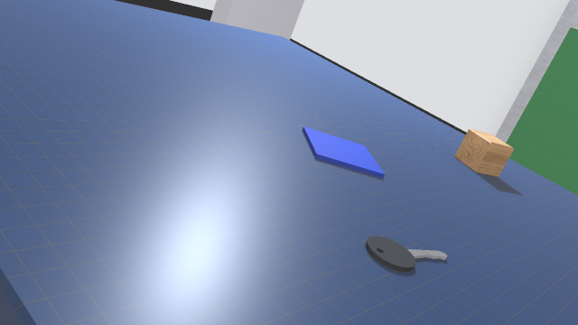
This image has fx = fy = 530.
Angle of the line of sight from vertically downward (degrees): 70 degrees
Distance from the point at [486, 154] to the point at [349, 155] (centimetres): 17.8 centimeters
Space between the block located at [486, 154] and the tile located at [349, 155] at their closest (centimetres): 13.9 centimeters
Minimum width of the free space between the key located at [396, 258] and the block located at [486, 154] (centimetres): 23.1 centimeters
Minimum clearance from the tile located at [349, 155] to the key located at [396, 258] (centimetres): 9.9 centimeters
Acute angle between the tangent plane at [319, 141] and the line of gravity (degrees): 90 degrees
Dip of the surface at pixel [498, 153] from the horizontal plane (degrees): 90 degrees
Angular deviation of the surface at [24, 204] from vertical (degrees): 90 degrees
